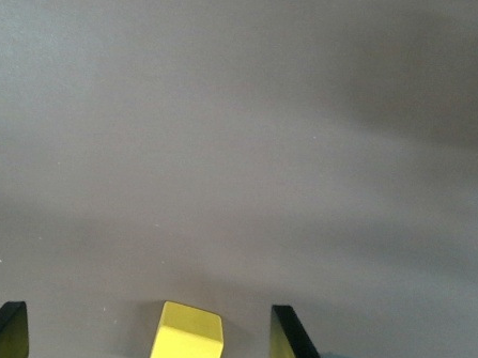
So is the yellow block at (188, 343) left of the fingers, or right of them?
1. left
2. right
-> 2. right
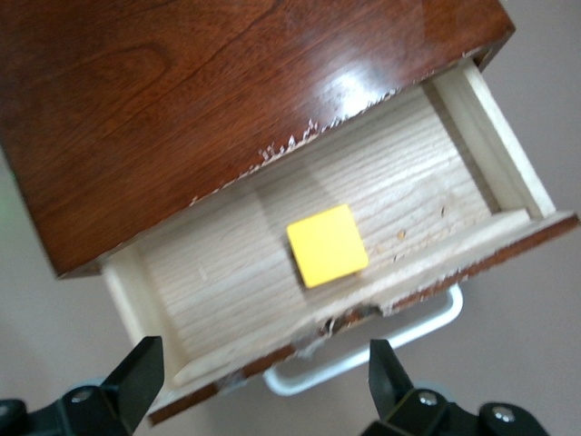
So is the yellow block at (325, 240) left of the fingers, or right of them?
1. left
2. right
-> 2. right
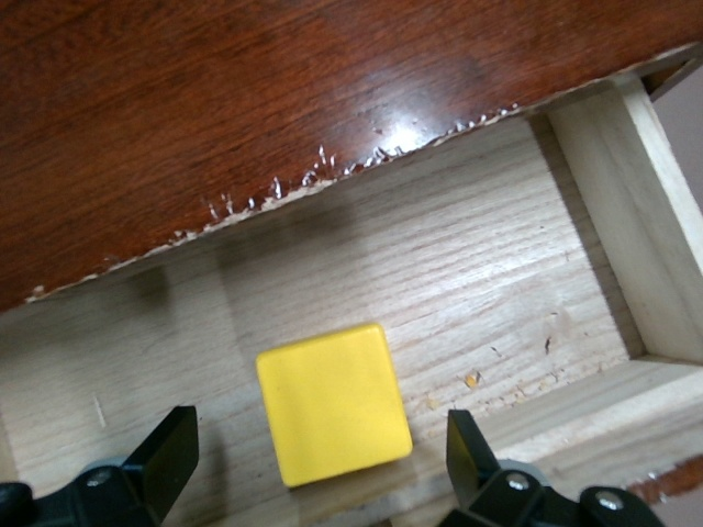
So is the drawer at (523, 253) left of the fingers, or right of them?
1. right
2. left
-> 1. right
